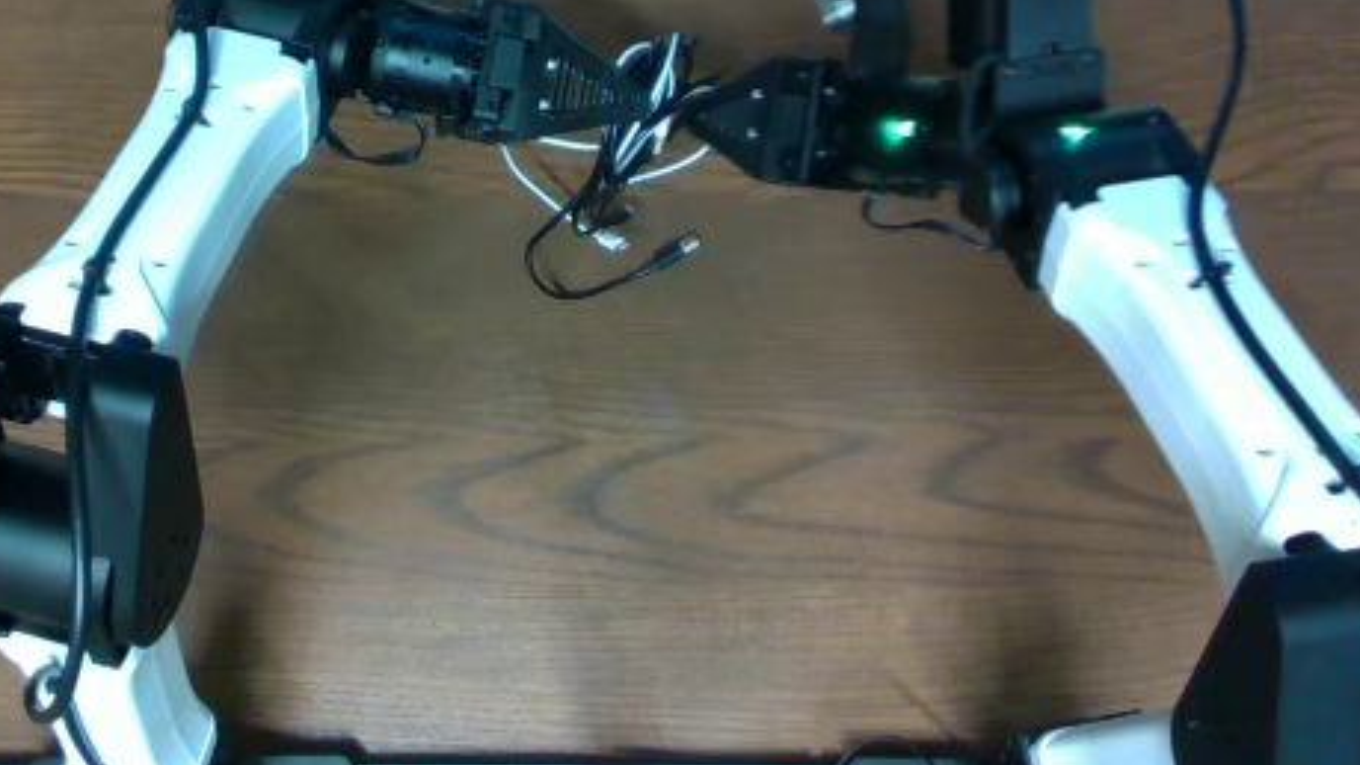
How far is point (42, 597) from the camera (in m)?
0.489
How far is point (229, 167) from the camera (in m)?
0.541
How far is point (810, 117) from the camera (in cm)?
68.8
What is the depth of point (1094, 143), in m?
0.571
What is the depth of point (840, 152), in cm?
70.5
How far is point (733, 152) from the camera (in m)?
0.742
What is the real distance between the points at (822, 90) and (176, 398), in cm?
37.9
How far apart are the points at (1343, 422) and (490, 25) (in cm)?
39.7
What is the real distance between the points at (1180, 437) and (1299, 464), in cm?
5.3
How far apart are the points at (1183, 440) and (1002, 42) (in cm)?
20.6
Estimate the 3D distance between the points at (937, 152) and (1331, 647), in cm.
32.1
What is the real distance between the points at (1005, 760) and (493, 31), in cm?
46.6
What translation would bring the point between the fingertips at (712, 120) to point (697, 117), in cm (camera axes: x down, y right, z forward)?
0.1, -1.2, -2.2
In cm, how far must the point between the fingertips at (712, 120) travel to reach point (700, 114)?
2.6
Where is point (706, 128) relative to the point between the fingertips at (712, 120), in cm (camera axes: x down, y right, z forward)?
0.8, -0.8, -2.8
